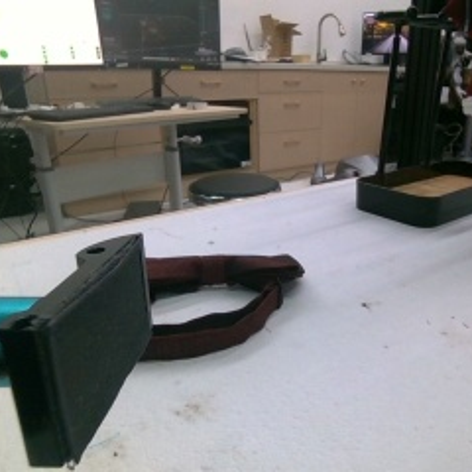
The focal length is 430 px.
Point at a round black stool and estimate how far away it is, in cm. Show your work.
Pixel: (219, 187)
Endpoints: (189, 193), (271, 179)
Size in the image = sqrt((271 - 189)^2 + (193 - 179)^2) = 83 px
Actual size ≈ 29.8 cm
Depth = focal length * actual size / size in the image = 430 * 29.8 / 83 = 154.4 cm
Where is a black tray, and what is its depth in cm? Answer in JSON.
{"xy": [421, 211], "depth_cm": 39.8}
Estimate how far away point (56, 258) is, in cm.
33.4
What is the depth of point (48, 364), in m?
0.06
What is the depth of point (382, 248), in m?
0.35
